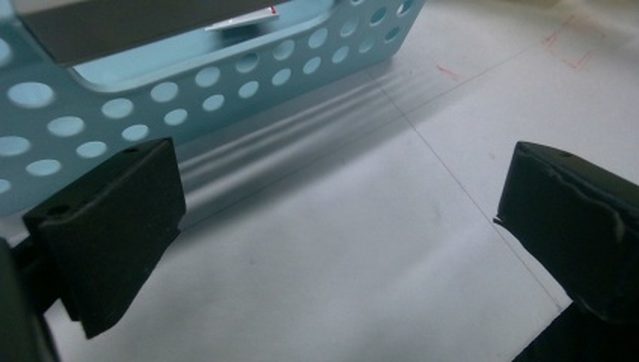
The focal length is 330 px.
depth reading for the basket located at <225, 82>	4.8 in.
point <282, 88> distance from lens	5.8 in.
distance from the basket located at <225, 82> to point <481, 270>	5.1 in.
